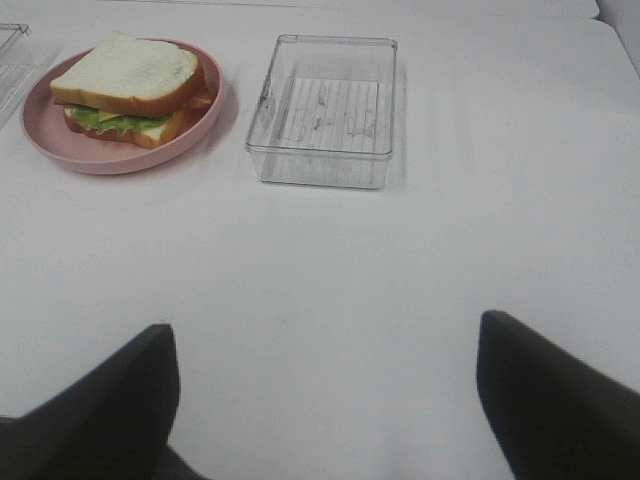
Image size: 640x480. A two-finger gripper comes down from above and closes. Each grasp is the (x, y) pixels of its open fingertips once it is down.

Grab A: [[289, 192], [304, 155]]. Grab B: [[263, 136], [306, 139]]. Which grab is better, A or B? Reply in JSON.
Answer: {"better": "A", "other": "too_narrow"}

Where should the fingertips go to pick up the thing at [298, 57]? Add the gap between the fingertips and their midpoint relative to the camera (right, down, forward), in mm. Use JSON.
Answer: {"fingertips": [[242, 110], [292, 110]], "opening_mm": 52, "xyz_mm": [-55, -115, 518]}

